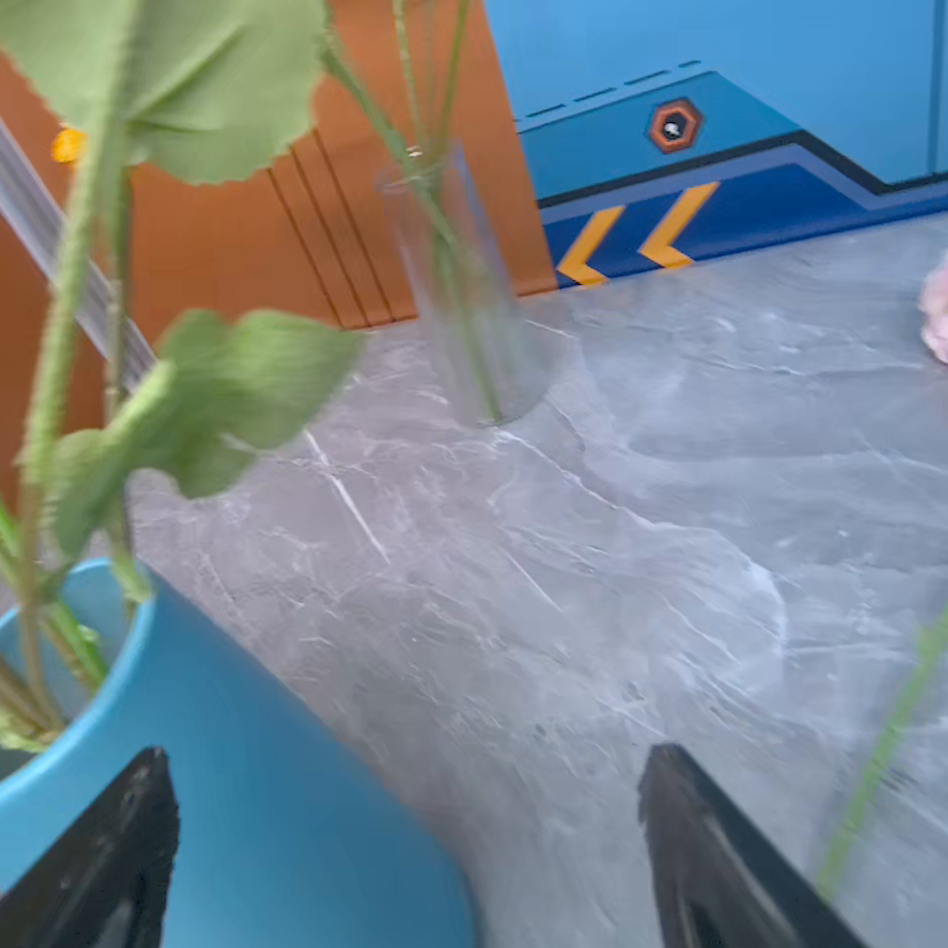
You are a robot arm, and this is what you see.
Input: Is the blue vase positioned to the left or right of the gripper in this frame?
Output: left
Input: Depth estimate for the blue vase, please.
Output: 198 millimetres
